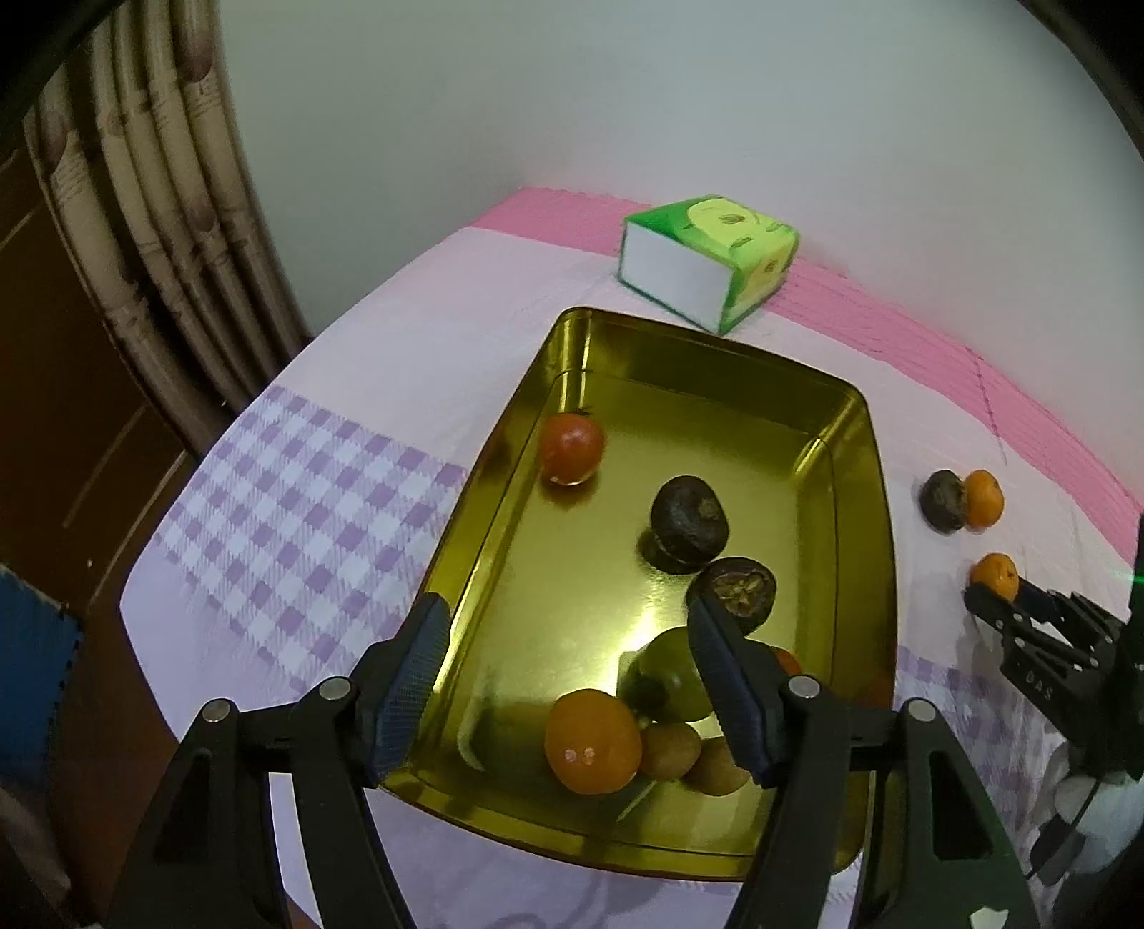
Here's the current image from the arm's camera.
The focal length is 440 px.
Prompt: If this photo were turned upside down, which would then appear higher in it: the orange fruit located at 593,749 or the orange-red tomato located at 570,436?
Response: The orange fruit

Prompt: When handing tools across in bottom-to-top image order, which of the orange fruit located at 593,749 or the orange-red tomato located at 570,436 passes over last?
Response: The orange-red tomato

